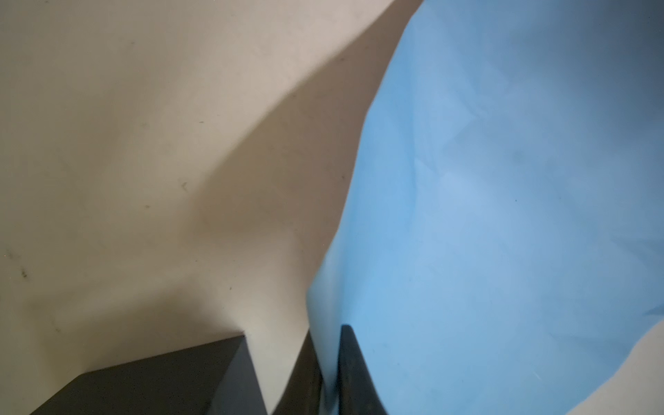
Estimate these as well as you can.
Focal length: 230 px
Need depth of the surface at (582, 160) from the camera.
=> It's roughly 14.6 centimeters from the lens.
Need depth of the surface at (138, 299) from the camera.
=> It's roughly 16.8 centimeters from the lens.
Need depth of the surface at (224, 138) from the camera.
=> It's roughly 15.3 centimeters from the lens.
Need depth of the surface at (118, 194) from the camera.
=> It's roughly 15.8 centimeters from the lens.
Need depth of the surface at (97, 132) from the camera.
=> It's roughly 15.3 centimeters from the lens.
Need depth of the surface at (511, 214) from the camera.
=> It's roughly 15.0 centimeters from the lens.
